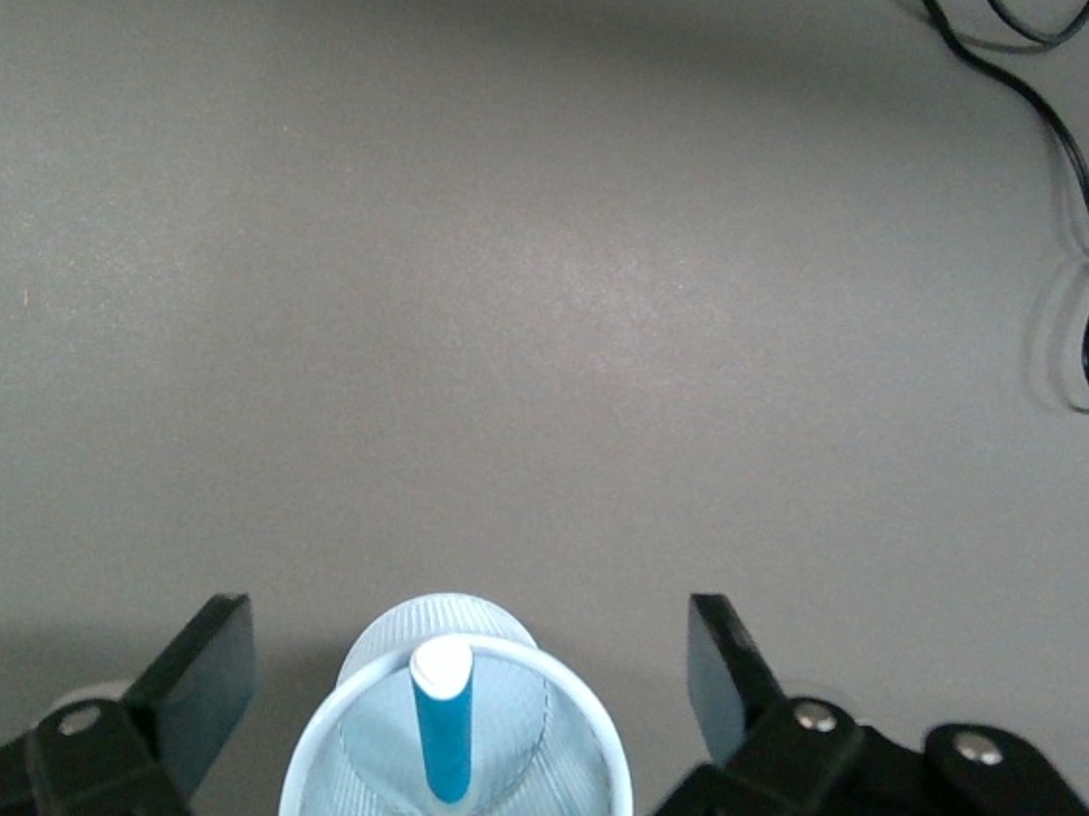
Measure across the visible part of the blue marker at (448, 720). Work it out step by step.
Actual span ~ 1.3 cm
Opposite edges: (419, 720), (471, 720)
Apparent span = 471 - 419 = 52 px
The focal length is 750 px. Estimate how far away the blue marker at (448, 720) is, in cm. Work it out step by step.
Distance = focal length * actual span / apparent span = 750 * 1.3 / 52 = 18.8 cm
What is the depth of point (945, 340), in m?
0.331
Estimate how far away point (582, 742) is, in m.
0.224
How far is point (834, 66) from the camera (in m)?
0.343
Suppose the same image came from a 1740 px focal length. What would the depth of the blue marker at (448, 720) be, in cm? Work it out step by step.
Distance = focal length * actual span / apparent span = 1740 * 1.3 / 52 = 43.5 cm
